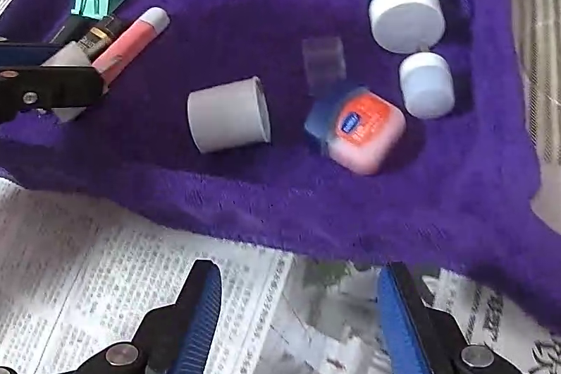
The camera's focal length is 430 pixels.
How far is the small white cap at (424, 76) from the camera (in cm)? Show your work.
Real size ≈ 3.0 cm
Endpoints: (420, 53), (434, 119)
Size in pixels = √((434 − 420)² + (119 − 53)²) = 67 px
Distance = focal length × real size / size in pixels = 430 × 3.0 / 67 = 19.3 cm
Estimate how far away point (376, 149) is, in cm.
17.0
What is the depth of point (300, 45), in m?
0.23
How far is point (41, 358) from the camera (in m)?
0.17
